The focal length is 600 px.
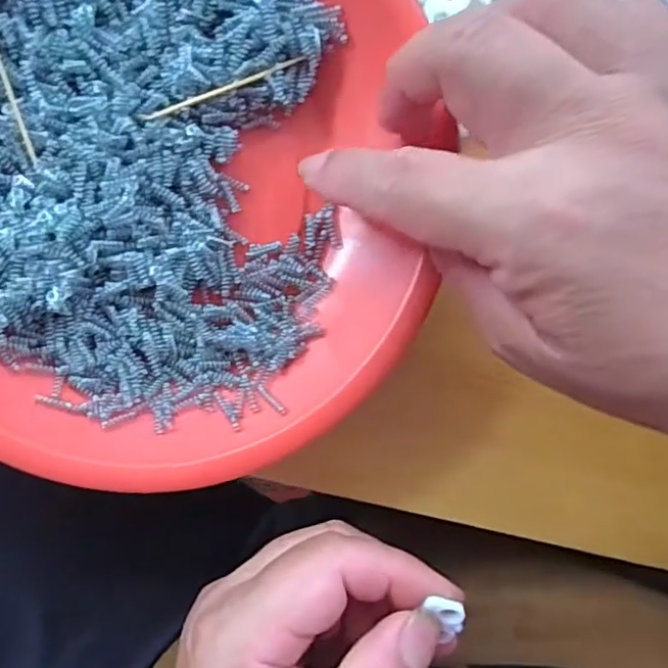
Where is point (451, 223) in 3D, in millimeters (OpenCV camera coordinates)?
(27, -27, 158)

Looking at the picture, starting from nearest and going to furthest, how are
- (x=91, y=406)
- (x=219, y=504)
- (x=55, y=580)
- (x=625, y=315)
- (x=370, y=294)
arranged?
(x=625, y=315) < (x=91, y=406) < (x=370, y=294) < (x=55, y=580) < (x=219, y=504)

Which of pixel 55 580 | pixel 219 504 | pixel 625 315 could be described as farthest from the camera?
pixel 219 504

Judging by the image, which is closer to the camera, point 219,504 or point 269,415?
point 269,415

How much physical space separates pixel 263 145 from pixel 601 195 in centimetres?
11.1

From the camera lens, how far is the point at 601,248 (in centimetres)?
14.6

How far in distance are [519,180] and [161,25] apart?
4.81 inches

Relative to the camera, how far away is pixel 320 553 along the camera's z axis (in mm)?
177

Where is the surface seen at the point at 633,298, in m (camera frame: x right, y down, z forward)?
(0.064, -0.007, 0.149)

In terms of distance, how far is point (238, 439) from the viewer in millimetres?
196

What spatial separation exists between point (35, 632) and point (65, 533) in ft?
0.15

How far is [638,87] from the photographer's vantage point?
0.15 metres

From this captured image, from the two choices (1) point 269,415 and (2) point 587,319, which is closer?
(2) point 587,319

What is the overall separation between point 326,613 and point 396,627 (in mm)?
21

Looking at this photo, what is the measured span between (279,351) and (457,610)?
0.09 m

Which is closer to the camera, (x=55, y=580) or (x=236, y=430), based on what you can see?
(x=236, y=430)

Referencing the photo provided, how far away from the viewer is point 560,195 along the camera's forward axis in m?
0.15

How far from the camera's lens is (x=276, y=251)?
8.33 inches

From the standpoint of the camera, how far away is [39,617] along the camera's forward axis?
0.26 meters

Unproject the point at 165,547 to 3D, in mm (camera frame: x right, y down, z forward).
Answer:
(-88, 111, 300)

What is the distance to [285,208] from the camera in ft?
0.70

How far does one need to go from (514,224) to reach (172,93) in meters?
0.12

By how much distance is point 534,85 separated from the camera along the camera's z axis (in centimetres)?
15.1
